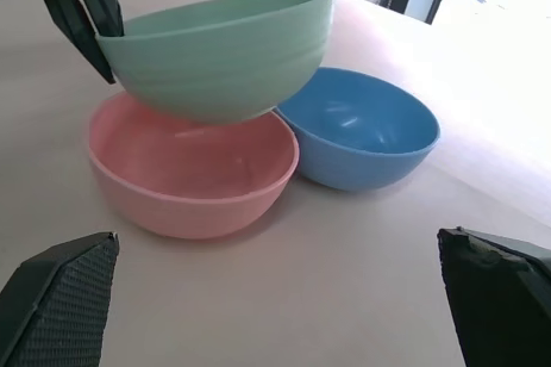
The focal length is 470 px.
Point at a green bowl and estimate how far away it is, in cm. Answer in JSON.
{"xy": [219, 61], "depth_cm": 22.5}
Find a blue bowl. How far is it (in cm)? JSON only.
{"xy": [364, 132], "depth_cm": 38.8}
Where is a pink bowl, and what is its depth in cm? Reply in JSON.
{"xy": [187, 180], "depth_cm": 31.6}
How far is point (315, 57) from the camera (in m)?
0.252
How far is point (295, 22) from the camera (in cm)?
22.6
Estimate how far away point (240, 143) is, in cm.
34.0
